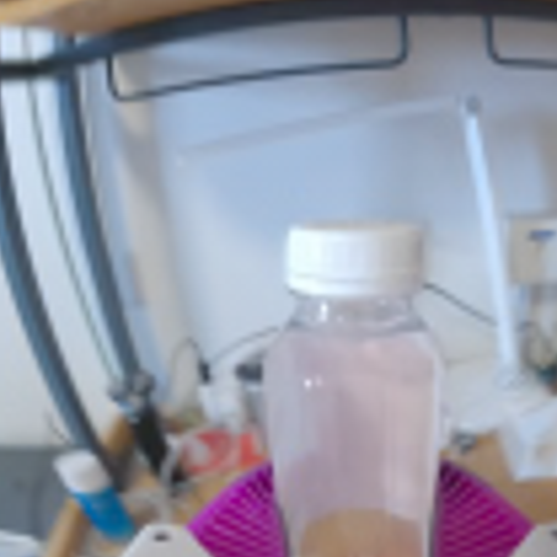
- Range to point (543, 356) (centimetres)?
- 55.6 cm
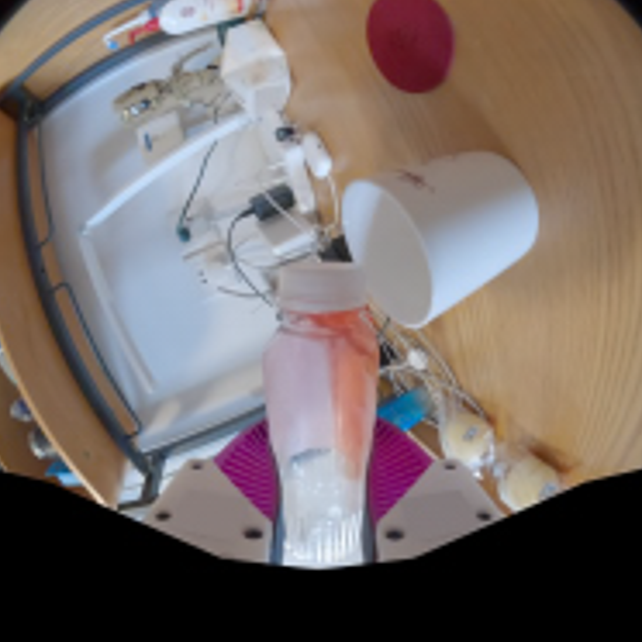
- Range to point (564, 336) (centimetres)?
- 13.9 cm
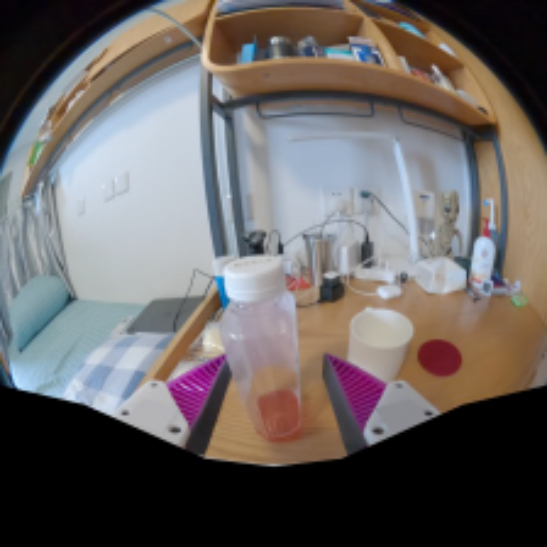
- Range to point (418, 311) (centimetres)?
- 35.8 cm
